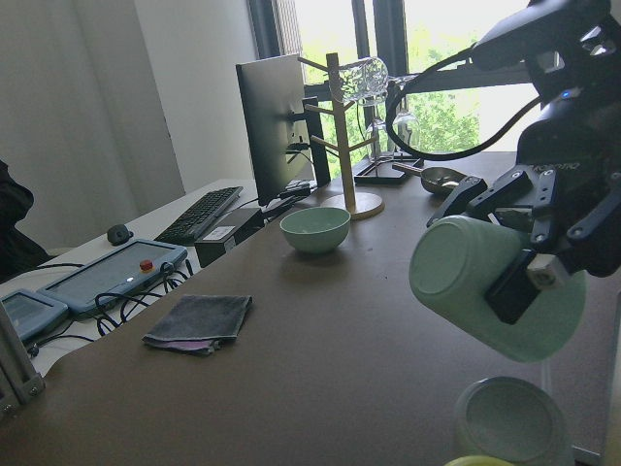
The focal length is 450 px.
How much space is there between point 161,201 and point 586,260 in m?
2.569

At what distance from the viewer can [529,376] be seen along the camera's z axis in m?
0.478

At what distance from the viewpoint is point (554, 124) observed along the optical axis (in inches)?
11.19

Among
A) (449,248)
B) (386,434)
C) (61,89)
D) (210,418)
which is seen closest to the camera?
(449,248)

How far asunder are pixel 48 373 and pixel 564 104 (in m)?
0.660

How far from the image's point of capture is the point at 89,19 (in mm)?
2257

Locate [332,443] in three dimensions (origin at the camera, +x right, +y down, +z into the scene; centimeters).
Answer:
(2.1, 20.0, 43.5)

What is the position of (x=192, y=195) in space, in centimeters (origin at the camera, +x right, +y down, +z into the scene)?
(-45.0, -15.3, 171.9)

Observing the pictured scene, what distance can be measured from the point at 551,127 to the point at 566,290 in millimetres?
103

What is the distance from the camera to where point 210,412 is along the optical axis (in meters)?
0.498

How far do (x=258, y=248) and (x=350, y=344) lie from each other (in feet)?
1.239

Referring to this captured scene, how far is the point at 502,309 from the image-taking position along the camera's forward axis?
0.249 meters

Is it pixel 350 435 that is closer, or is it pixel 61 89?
pixel 350 435

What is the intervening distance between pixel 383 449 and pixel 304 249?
443 millimetres

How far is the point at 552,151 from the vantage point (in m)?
0.288

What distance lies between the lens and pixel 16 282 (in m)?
1.162

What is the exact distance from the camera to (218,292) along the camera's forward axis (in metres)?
0.749

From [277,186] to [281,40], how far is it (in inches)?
90.53

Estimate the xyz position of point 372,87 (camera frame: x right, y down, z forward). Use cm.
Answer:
(12.0, -29.0, 88.4)

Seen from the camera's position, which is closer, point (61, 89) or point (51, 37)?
point (51, 37)

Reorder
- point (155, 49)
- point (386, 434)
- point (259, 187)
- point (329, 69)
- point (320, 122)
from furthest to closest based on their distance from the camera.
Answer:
1. point (155, 49)
2. point (320, 122)
3. point (259, 187)
4. point (329, 69)
5. point (386, 434)

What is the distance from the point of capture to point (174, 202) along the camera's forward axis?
1.673 meters
